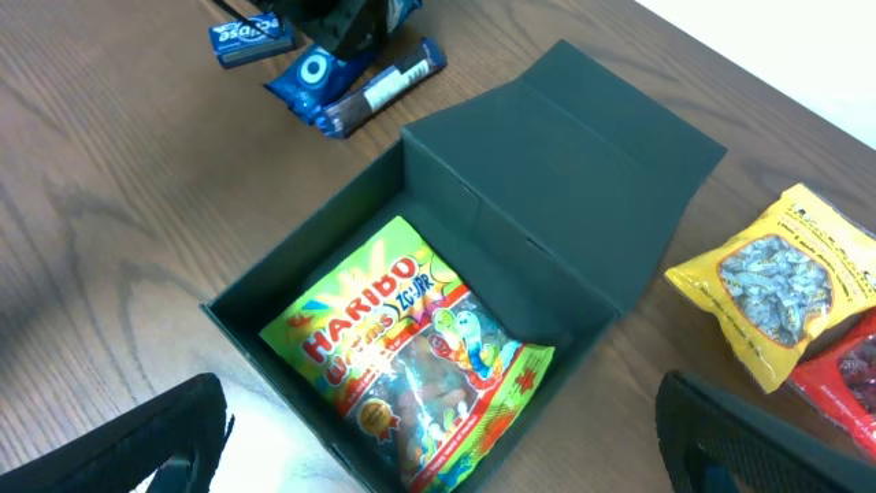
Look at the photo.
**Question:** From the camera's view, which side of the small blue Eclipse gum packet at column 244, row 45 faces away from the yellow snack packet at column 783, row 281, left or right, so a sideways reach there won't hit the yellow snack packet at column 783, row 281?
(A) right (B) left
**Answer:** B

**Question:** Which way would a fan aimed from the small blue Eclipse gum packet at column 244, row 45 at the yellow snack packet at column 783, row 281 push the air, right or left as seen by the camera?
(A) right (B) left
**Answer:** A

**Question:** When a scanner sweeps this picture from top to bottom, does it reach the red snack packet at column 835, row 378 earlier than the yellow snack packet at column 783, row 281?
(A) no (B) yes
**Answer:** A

